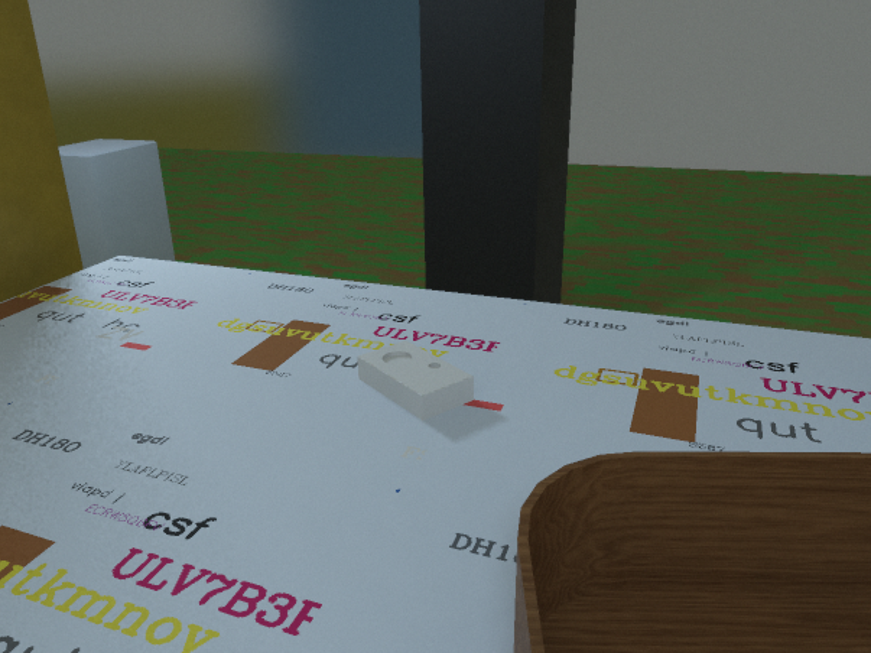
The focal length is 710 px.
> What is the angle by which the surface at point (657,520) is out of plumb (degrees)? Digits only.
0
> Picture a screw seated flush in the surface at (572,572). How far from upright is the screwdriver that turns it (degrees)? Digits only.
90
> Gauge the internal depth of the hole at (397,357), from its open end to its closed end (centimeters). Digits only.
0.3
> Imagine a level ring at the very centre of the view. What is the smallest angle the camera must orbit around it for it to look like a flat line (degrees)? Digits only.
23
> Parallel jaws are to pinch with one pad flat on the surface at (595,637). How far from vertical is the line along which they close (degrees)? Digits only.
0
